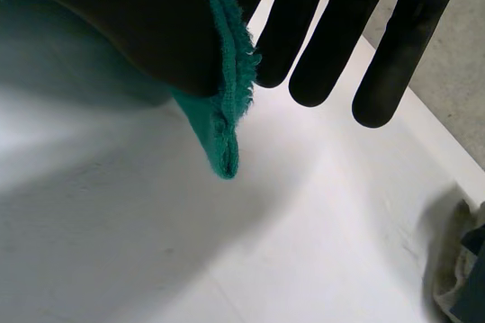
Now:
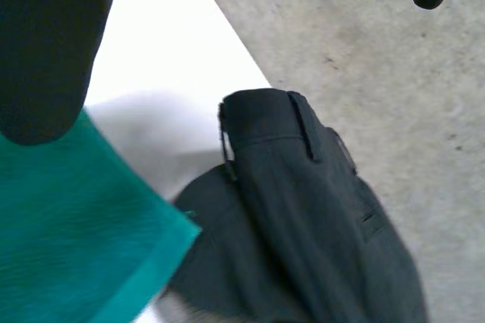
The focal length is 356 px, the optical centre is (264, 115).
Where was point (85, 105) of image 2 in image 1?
[335, 156]
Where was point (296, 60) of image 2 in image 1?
[466, 92]
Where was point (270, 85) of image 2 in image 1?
[438, 120]
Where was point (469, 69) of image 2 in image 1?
out of view
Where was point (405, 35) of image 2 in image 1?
out of view
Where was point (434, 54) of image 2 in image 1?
out of view
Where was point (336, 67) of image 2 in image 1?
out of view
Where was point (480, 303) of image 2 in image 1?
out of view
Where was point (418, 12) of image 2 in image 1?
out of view
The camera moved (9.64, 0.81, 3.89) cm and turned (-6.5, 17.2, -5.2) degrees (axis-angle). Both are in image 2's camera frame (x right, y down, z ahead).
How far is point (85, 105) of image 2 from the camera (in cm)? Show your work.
Same point in image 1: (335, 156)
Lens distortion: small
Corrected for the turn = (335, 156) rotated by (6.5, -17.2, 5.2) degrees = (225, 116)
Disparity in x = 225 - 85 = 140 px
Pixels from centre = 225 - 264 = -39 px
Depth = (focal length · move right - pixels from centre · move ahead) / disparity = (356 · 9.64 - (-39) · 3.89) / 140 = (3431.84 - (-151.71)) / 140 = 3583.55 / 140 = 25.6 cm
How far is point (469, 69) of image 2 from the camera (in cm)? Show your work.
Same point in image 1: out of view, so can't triangulate
Depth by eye ≈ 52.8 cm
